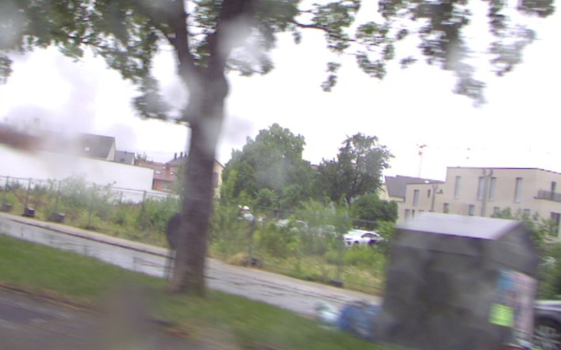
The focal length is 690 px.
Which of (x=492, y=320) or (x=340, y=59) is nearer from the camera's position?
(x=492, y=320)

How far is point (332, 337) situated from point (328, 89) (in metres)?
7.07

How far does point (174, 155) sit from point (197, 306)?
2.04 m

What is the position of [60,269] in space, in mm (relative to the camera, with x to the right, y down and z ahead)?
(-3522, 1458, 10610)

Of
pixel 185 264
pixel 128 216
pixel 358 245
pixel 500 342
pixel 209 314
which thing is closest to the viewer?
pixel 209 314

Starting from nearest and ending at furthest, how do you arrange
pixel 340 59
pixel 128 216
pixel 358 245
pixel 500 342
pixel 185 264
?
pixel 500 342, pixel 185 264, pixel 340 59, pixel 358 245, pixel 128 216

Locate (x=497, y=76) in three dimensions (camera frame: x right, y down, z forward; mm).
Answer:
(2294, -1021, 7836)

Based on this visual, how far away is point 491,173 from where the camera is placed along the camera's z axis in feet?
245

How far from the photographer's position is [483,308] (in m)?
7.75

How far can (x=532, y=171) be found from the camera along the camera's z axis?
70.8 m

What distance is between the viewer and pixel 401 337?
8.21m

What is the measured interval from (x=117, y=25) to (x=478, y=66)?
16.5 ft

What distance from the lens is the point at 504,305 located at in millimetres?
8156

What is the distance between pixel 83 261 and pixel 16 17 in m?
5.02

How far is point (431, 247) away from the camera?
8227 mm

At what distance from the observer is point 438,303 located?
26.1ft

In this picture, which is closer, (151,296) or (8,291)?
(8,291)

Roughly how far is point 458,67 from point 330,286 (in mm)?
12452

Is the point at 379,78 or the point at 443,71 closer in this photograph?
the point at 443,71

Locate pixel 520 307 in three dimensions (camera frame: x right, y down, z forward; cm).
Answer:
(275, 149, 845)

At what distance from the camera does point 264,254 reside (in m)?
23.0

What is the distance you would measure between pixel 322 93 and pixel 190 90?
16.8 feet

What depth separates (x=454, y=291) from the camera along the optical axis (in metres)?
7.92
